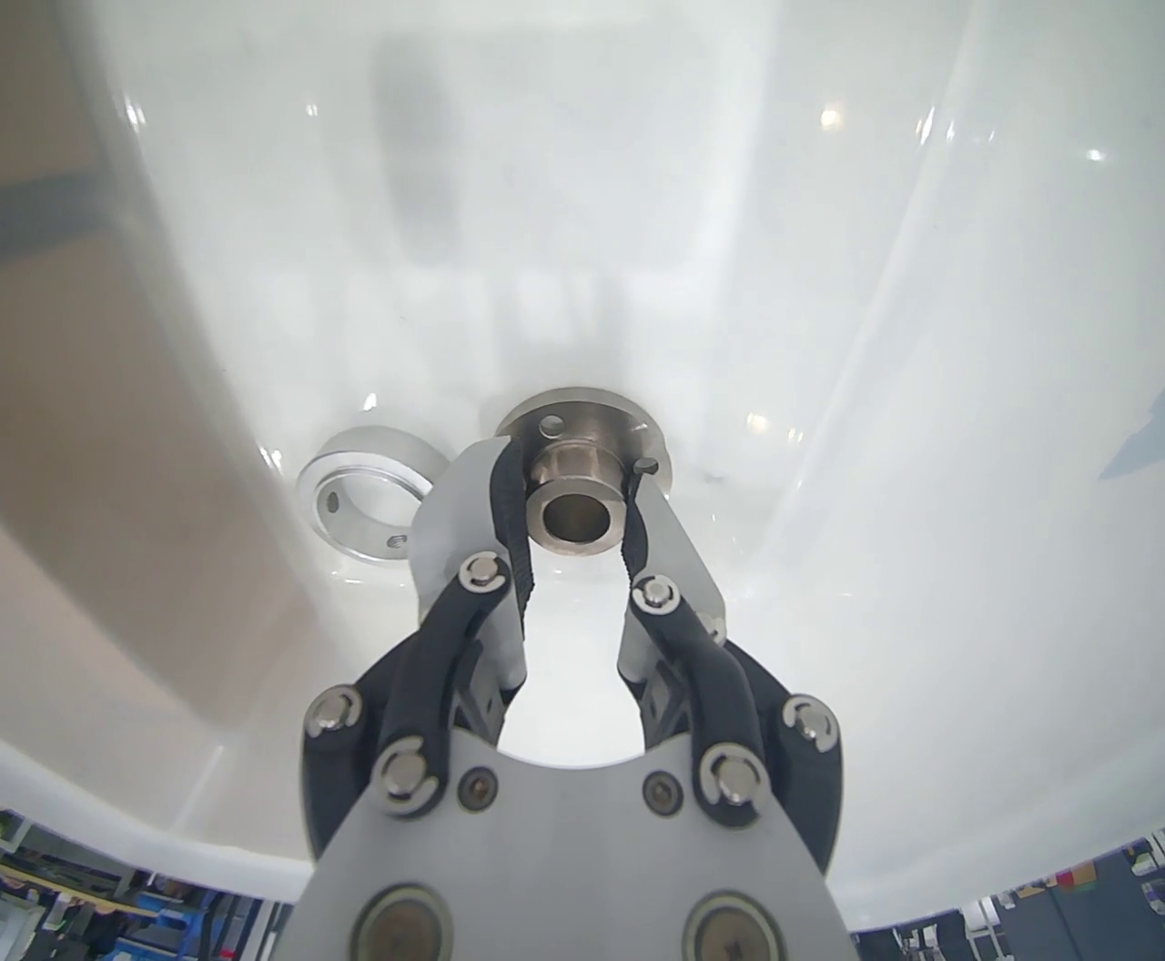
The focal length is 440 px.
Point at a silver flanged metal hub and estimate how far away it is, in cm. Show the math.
Pixel: (584, 439)
Edge pixels: (564, 389), (615, 543)
Size in the image = sqrt((615 - 564)^2 + (543 - 389)^2) = 162 px
Real size ≈ 4.7 cm
Distance = focal length * real size / size in the image = 440 * 4.7 / 162 = 12.8 cm
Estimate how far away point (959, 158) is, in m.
0.083
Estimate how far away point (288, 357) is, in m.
0.113
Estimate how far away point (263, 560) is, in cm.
14.2
